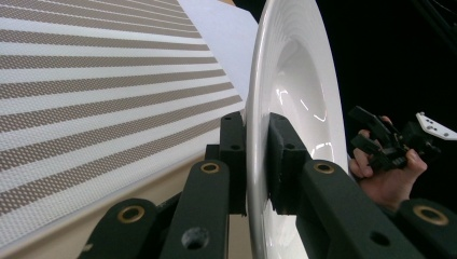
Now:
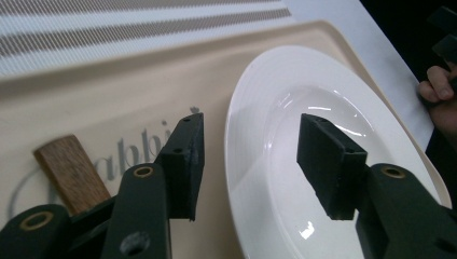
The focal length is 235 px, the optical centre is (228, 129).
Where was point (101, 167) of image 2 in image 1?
out of view
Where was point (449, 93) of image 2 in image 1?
[370, 172]
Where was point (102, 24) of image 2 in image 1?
[99, 155]
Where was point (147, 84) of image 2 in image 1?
hidden
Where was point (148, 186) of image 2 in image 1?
on the gripper
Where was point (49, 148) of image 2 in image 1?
out of view
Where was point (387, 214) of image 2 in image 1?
on the gripper
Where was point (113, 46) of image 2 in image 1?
[108, 177]
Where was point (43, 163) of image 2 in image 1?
out of view
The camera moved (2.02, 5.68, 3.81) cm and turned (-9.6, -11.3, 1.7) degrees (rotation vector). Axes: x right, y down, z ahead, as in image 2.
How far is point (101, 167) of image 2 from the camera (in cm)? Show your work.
Same point in image 1: out of view, so can't triangulate
Depth by eye ≈ 11.1 cm
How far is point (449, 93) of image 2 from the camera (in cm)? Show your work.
Same point in image 1: (370, 172)
Lens distortion: small
Without the rotation = (370, 172) rotated by (9.6, 11.3, -1.7) degrees = (441, 130)
Shift in y = 130 - 93 = 37 px
Pixels from centre = 130 - 129 = 1 px
Depth = (focal length * move down - pixels from centre * move ahead) / shift = (235 * 5.68 - 1 * 3.81) / 37 = (1334.8 - 3.81) / 37 = 1330.99 / 37 = 36.0 cm
